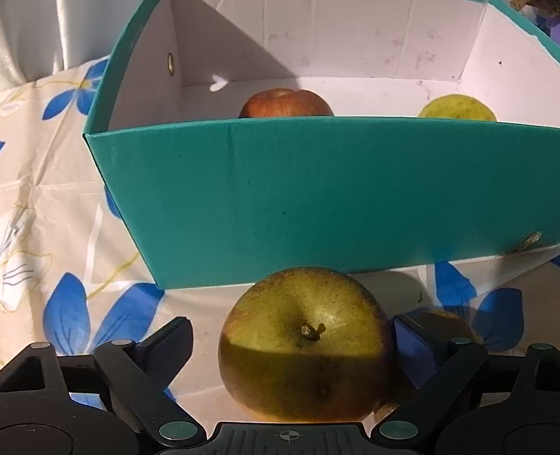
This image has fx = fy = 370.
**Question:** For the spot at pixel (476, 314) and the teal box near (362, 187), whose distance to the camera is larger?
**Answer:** The spot at pixel (476, 314).

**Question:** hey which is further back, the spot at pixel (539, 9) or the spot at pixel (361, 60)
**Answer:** The spot at pixel (539, 9).

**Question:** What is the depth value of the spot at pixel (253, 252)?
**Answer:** Approx. 17.5 centimeters.

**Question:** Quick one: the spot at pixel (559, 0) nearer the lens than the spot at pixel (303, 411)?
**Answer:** No.

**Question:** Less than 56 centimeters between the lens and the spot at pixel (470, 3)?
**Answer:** Yes.

